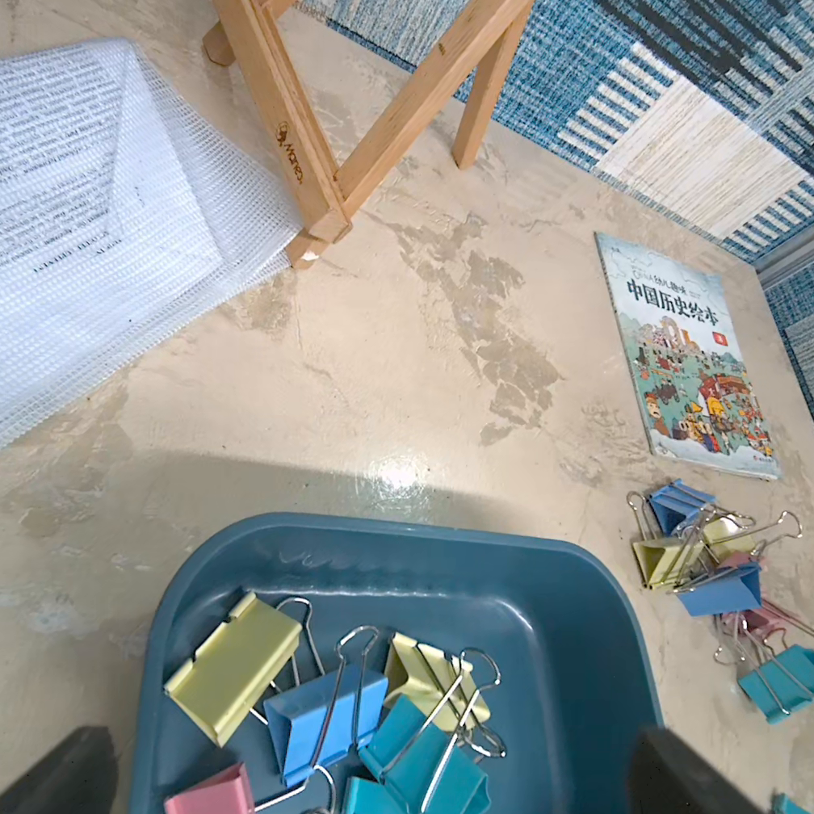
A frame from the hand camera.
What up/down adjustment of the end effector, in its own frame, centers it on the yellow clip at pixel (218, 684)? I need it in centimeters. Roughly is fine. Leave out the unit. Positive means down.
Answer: 9
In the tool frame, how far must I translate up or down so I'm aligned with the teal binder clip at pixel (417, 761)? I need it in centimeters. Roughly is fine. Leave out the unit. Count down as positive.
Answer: 13
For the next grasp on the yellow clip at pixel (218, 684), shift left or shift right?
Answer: left
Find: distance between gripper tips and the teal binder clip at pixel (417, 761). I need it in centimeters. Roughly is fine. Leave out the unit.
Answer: 16
